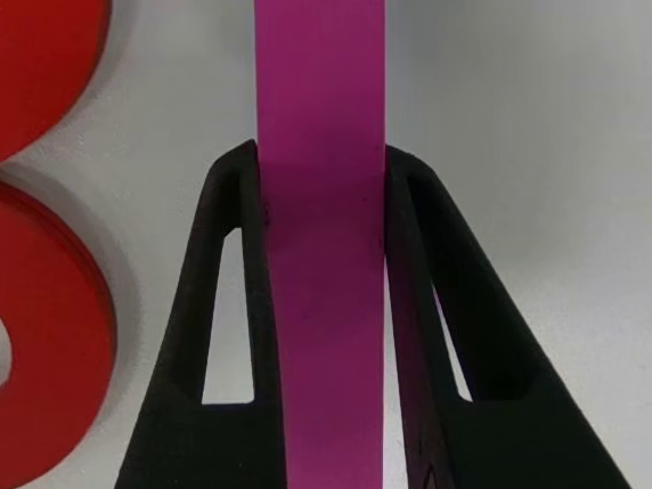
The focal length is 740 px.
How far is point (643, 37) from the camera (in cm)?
14.0
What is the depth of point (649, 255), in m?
0.152
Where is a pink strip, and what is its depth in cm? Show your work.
Location: (318, 80)
Endpoints: (259, 164), (385, 161)
Size in pixels = √((385 − 259)² + (164 − 161)²) = 126 px
Physical size ≈ 1.9 cm
Depth = focal length × physical size ÷ size in pixels = 740 × 1.9 ÷ 126 = 11.2 cm
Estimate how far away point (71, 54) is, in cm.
13.2
